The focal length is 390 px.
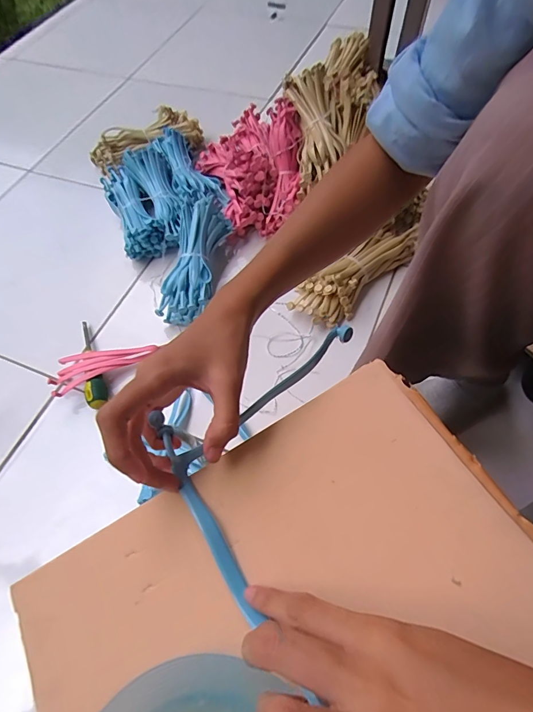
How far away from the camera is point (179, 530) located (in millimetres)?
239

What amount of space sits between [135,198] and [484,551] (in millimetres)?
708

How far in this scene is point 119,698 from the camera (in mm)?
178

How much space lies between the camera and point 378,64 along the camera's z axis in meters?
0.807

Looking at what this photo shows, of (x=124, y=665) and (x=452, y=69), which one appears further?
(x=452, y=69)

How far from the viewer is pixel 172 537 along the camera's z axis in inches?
9.32

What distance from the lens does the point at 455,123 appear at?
0.263m

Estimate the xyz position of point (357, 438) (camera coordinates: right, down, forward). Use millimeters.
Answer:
(62, 56, 263)

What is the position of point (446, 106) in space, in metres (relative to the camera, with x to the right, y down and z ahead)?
(0.115, -0.159, 0.262)

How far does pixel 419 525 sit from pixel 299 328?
0.385m

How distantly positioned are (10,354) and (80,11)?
1.079 m

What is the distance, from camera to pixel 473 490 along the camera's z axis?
0.243 meters

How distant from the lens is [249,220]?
2.193 ft

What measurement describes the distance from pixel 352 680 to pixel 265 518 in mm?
109

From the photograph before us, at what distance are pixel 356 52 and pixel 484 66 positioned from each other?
704 mm

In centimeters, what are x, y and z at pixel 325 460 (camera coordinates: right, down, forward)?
(3.9, 7.0, 25.9)

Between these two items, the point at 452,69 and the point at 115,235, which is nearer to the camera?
the point at 452,69

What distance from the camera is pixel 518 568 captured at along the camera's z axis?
0.722ft

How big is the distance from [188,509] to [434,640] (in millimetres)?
150

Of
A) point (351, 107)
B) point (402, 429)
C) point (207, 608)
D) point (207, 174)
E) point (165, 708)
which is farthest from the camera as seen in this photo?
point (207, 174)

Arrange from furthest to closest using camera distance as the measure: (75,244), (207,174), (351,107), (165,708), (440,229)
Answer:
(75,244) > (207,174) > (351,107) > (440,229) > (165,708)

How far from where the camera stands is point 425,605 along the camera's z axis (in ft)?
0.692
